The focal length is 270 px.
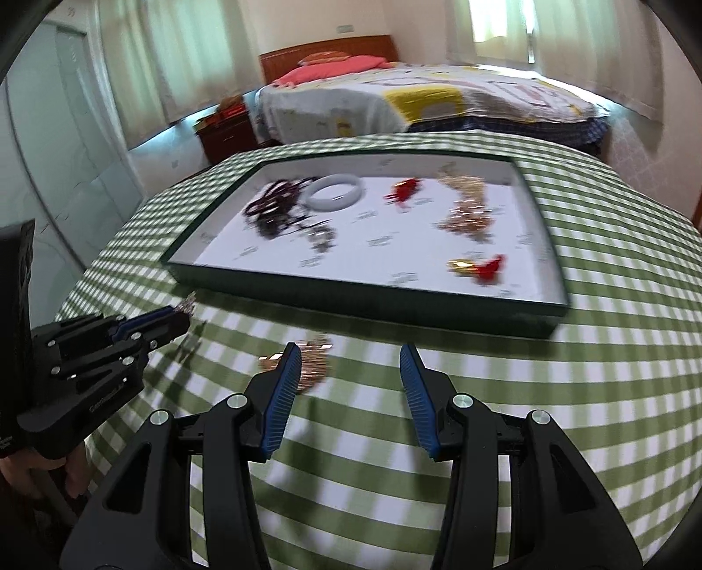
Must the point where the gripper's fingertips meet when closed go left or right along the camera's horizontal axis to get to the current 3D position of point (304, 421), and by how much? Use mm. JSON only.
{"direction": "left", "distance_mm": 27}

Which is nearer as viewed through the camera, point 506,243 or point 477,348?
point 477,348

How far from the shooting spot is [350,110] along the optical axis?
61.4 centimetres

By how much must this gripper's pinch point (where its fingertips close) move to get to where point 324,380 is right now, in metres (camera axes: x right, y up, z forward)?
(-0.016, -0.020, 0.021)

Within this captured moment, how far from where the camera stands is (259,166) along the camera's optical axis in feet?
1.118

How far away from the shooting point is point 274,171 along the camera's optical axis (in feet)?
1.137

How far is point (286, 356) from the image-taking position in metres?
0.106

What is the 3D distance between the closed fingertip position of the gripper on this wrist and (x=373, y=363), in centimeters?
2.8

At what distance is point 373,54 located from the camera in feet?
6.493

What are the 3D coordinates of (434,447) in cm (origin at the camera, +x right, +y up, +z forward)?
(2.3, -4.7, 6.4)

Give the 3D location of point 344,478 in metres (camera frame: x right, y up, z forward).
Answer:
(-0.003, -0.097, 0.109)

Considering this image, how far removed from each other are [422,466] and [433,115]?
2.157ft

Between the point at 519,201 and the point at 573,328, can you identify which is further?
the point at 519,201

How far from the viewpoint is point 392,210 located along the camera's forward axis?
9.97 inches

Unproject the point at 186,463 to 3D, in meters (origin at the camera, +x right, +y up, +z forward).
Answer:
(-0.053, -0.058, 0.060)

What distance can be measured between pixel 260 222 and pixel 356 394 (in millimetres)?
203

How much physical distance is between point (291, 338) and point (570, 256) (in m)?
0.237

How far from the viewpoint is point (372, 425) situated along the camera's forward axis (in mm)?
127

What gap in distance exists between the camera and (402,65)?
1845 mm

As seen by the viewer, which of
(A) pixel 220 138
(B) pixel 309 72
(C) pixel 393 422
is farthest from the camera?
(A) pixel 220 138

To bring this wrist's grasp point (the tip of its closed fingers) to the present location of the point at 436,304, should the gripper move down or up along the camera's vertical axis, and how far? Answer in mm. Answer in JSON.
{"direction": "up", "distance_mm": 25}

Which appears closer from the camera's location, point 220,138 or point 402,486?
point 402,486

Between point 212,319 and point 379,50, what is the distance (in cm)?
299.0

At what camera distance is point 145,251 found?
0.317 metres

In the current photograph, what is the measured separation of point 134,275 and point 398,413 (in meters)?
0.359

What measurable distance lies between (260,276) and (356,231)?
0.103 m

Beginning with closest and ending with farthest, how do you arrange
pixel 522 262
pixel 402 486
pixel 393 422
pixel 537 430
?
pixel 537 430, pixel 402 486, pixel 393 422, pixel 522 262
